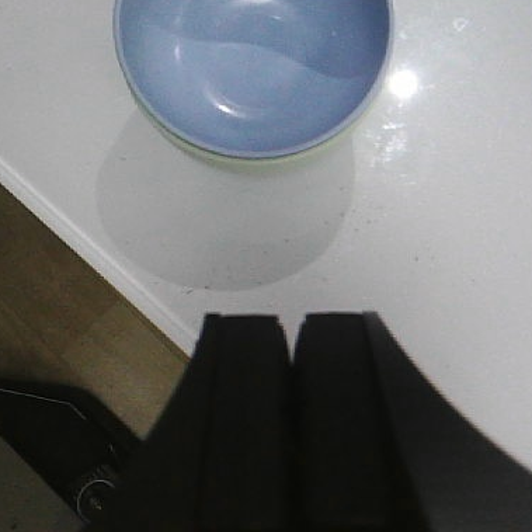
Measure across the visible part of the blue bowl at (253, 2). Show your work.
Real size: about 13.4 cm
Edge pixels: (115, 26), (389, 26)
Apparent size = 389 - 115 = 274 px
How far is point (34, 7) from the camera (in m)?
0.43
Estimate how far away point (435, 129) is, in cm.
39.7
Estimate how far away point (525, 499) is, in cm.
7.2
